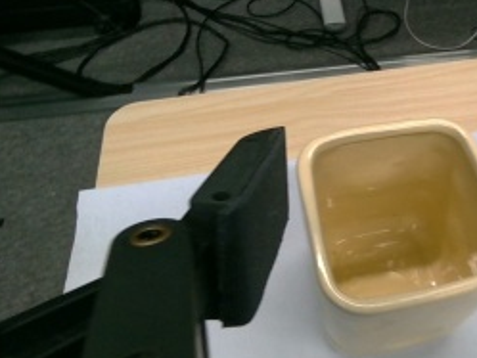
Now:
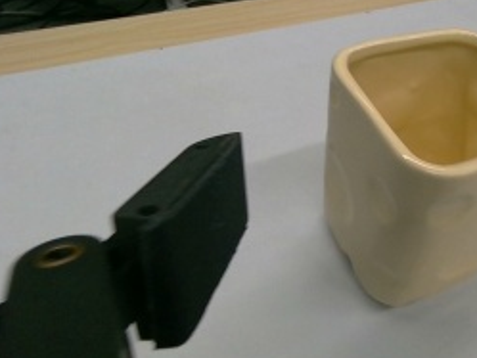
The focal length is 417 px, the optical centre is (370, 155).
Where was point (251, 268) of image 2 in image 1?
out of view
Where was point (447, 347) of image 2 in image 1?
out of view
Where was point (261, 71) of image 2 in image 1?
hidden
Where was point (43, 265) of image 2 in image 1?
on the gripper
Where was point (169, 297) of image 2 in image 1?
on the gripper
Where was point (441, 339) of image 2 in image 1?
out of view
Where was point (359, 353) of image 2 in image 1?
out of view
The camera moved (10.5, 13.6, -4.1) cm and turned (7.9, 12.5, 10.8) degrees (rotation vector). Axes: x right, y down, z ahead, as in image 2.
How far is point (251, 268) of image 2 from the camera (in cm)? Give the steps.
Same point in image 1: out of view, so can't triangulate
Estimated depth ≈ 22.2 cm
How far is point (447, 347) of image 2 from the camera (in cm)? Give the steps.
Same point in image 1: out of view, so can't triangulate
Estimated depth ≈ 20.6 cm
